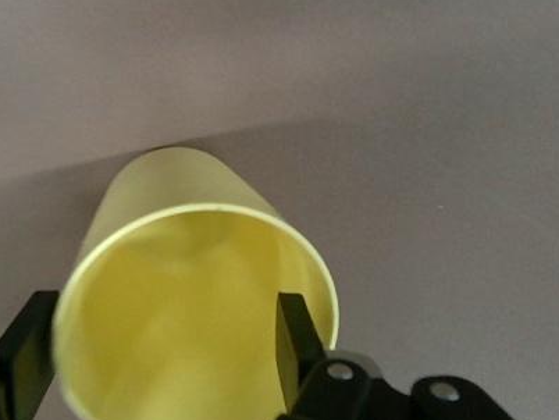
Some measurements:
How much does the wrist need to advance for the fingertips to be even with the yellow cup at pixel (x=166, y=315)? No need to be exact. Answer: 0.03 m.
